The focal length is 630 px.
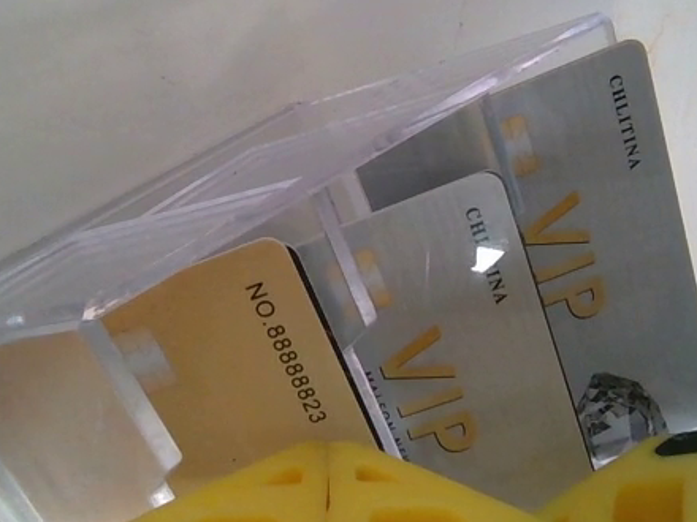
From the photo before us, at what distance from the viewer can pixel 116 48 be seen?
11.5 cm

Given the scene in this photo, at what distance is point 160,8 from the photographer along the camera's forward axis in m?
0.121

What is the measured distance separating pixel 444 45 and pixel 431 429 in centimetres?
11.4

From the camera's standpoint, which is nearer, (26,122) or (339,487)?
(339,487)

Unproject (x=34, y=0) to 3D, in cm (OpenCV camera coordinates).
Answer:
(-5.5, -4.6, 10.4)

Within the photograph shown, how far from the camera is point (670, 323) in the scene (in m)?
0.132

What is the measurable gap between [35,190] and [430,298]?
71 millimetres

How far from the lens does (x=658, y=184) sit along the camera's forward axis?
0.121 meters

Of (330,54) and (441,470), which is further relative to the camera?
(330,54)

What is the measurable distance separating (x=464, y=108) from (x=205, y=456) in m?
0.073

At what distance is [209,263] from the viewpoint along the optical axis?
8.6cm

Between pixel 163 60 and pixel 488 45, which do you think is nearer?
pixel 163 60

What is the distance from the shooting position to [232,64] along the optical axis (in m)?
0.132

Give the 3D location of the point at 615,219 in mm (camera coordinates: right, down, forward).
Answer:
(52, -8, 122)

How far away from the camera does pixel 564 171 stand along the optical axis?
11.7 cm

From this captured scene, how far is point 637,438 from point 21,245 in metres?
0.132

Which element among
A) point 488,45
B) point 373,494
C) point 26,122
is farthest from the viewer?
point 488,45

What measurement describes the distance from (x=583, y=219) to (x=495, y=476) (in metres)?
0.052

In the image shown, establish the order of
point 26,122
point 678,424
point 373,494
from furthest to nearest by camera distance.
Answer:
1. point 678,424
2. point 26,122
3. point 373,494

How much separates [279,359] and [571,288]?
2.57 inches

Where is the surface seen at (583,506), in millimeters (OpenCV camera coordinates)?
(38, 40, 103)

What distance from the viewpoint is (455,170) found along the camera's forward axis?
113mm

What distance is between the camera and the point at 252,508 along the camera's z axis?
0.232 feet
